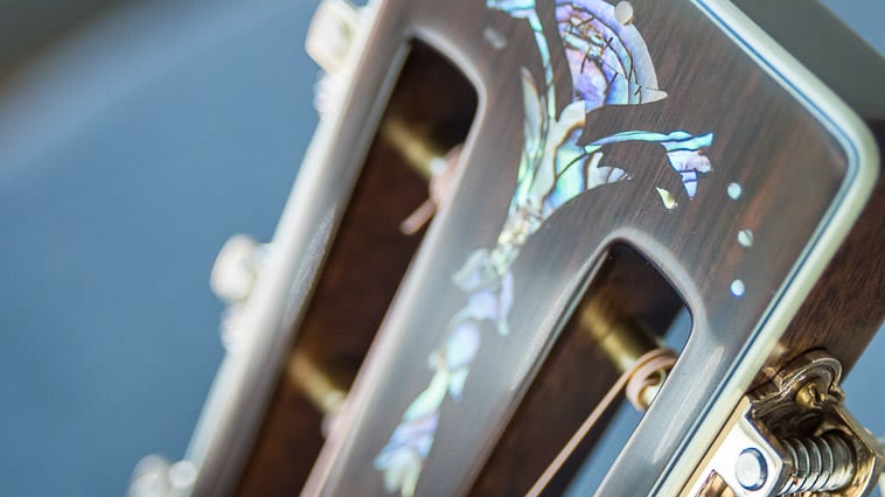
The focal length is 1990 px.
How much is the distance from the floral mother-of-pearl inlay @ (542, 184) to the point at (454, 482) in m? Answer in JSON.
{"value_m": 0.042}
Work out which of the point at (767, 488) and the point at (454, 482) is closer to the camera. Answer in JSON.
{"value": "point at (767, 488)"}
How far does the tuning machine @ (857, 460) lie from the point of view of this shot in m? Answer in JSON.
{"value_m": 0.232}
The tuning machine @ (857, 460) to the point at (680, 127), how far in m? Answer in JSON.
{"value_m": 0.044}
